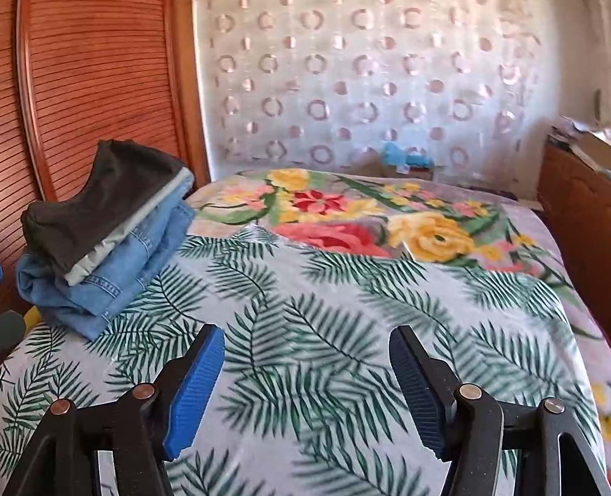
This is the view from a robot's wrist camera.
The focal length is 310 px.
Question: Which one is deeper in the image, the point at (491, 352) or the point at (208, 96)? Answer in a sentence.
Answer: Of the two, the point at (208, 96) and the point at (491, 352), the farther is the point at (208, 96).

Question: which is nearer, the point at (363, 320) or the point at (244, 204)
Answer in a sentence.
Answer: Of the point at (244, 204) and the point at (363, 320), the one nearer the lens is the point at (363, 320).

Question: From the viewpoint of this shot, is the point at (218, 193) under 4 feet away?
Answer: No

